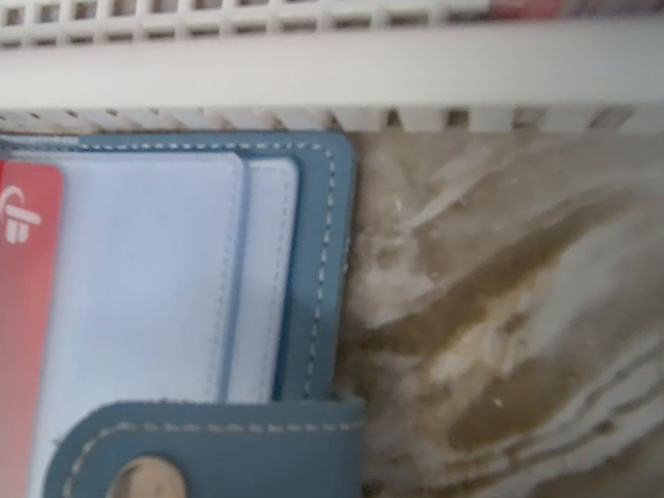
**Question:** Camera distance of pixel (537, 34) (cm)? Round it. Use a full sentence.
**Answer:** From the viewpoint of this photo, pixel (537, 34) is 6 centimeters away.

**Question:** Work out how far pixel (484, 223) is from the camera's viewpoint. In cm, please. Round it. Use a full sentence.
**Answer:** The depth at pixel (484, 223) is 10 centimeters.

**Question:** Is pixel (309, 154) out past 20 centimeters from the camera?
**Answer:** No

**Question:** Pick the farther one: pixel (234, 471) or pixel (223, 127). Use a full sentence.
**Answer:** Of pixel (234, 471) and pixel (223, 127), the camera is farther from pixel (223, 127).

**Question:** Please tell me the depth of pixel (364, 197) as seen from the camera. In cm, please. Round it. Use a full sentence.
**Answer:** Measured from the camera, pixel (364, 197) is 10 centimeters away.

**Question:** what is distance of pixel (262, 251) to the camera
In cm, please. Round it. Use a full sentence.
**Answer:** From where the picture was taken, pixel (262, 251) is about 10 centimeters away.

